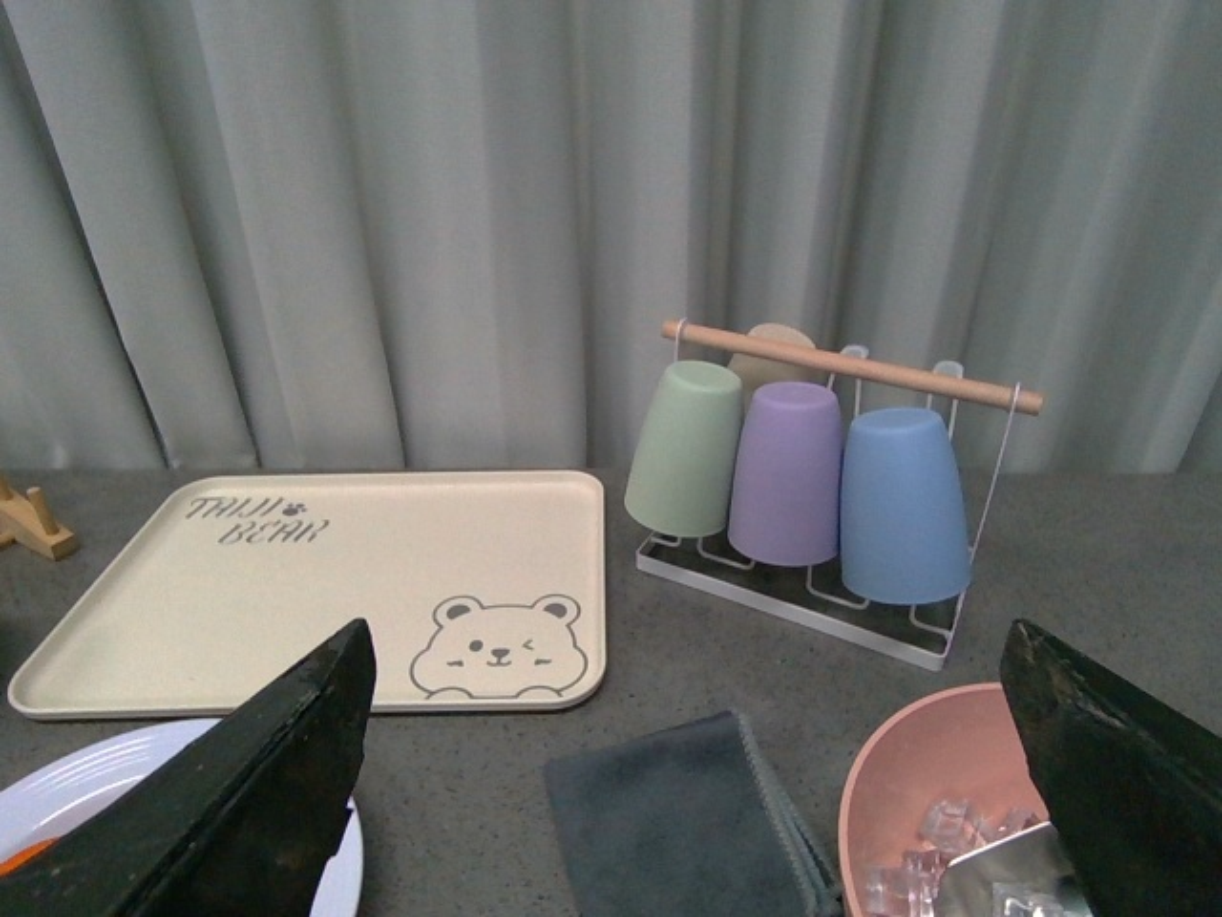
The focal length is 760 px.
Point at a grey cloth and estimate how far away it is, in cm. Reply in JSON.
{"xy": [676, 820], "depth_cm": 39.7}
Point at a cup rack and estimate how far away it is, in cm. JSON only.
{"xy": [808, 597], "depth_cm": 55.2}
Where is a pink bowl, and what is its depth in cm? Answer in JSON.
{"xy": [902, 759], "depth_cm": 35.0}
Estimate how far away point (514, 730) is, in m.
0.459
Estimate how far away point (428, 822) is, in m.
0.404
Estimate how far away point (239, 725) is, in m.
0.078
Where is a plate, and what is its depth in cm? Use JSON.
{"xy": [73, 788], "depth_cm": 39.9}
